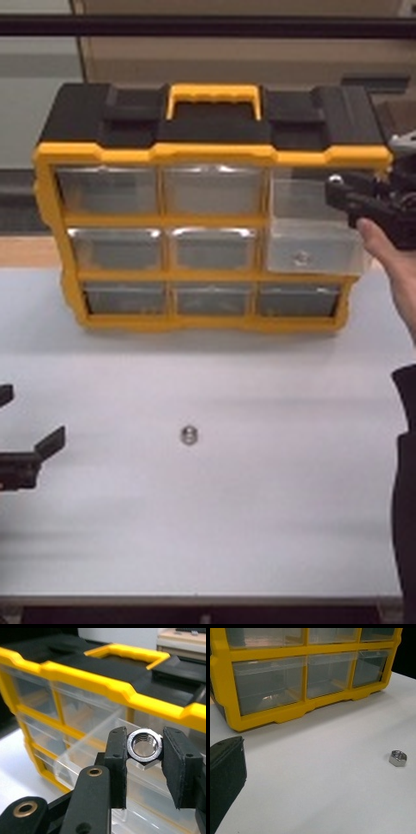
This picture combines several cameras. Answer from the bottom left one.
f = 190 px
Need depth of the silver hex nut at (144, 745) from the camera.
(A) 8.7 inches (B) 4.3 inches
B
camera-to-pixel (20, 760) minus camera-to-pixel (56, 751)?
(A) 3.8 inches (B) 7.0 inches (C) 13.2 inches
B
depth of pixel (82, 747)
(A) 37.5 inches (B) 11.3 inches (C) 20.6 inches (D) 6.2 inches
D
What's the distance to pixel (26, 790) from the camera position?
(A) 18.8 inches (B) 30.4 inches
A
What's the camera depth reading for pixel (78, 824)?
(A) 3.8 inches (B) 1.9 inches
B
